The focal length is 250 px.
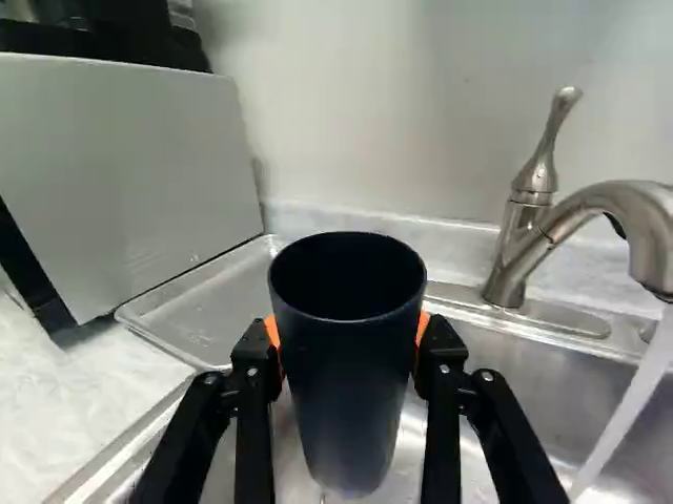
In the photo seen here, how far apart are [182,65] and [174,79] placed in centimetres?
6.0

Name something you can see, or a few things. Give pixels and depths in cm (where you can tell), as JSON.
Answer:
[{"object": "dark cup", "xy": [352, 399]}, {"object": "faucet", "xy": [620, 205]}, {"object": "metal tray", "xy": [195, 329], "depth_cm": 33.7}]

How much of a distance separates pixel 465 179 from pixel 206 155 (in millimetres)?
428

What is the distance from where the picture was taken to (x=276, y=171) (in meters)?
0.554

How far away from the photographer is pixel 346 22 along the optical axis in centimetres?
38.1

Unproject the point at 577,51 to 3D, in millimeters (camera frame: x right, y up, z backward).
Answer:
(287, 260, -293)

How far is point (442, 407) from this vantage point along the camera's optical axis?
0.104 m

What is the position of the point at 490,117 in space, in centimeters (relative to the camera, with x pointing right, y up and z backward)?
(21.1, 21.1, -35.8)

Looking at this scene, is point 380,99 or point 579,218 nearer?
point 579,218

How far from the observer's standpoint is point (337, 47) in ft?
1.317

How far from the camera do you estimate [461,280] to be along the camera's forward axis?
1.407 ft

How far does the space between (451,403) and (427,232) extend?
1.221ft

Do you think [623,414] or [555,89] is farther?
[555,89]

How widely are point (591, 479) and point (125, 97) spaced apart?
0.774 meters

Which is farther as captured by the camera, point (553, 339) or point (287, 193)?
point (287, 193)

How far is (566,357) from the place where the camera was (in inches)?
11.76

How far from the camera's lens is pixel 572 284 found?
379 mm

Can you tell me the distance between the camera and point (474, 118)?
14.45 inches
